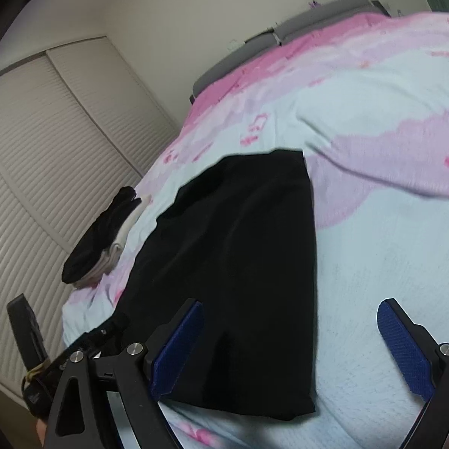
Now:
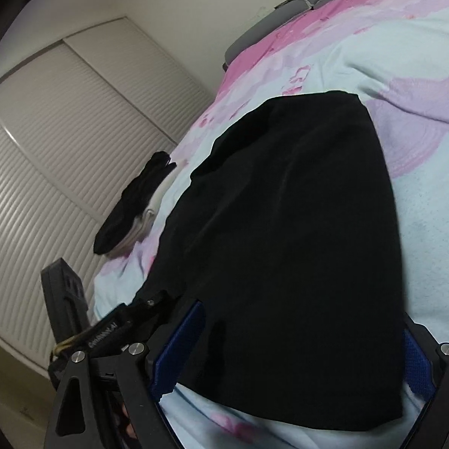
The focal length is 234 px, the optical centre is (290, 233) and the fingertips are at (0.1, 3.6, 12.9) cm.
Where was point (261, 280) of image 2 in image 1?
[217, 313]
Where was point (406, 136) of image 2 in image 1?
[338, 193]
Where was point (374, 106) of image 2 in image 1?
[315, 164]
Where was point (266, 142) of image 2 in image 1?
[221, 196]
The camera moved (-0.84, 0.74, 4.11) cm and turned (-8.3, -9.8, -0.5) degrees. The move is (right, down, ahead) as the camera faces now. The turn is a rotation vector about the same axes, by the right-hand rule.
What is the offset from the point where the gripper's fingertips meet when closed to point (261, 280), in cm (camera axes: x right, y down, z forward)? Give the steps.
Same point in image 1: (217, 313)
Lens distortion: small
Corrected for the turn = (217, 313) rotated by (8.3, 9.8, 0.5) degrees = (260, 274)
Disparity in y = 274 - 280 = -6 px, too small to triangulate
Depth by eye ≈ 13.4 cm
Right of the camera = (x - centre x) * depth / focal length = (261 - 290) * 13.4 / 234 = -1.7 cm
Down from the camera = (y - centre y) * depth / focal length = (280 - 233) * 13.4 / 234 = 2.7 cm
From the fingertips = (right, down, depth) - fingertips = (-1.7, 2.7, 13.4) - (0.1, 3.6, 12.9) = (-1.8, -0.9, 0.5) cm
Would the fingertips close on that exact spot? maybe
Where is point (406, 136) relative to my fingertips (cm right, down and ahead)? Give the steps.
Same point in image 1: (338, 193)
Lens distortion: too large to triangulate
Depth by eye ≈ 14.5 cm
Right of the camera ≈ 8.4 cm
Down from the camera ≈ -7.1 cm
From the fingertips = (right, down, depth) - fingertips = (8.4, -7.1, 14.5) - (0.1, 3.6, 12.9) = (8.3, -10.7, 1.6) cm
Would the fingertips close on that exact spot? no
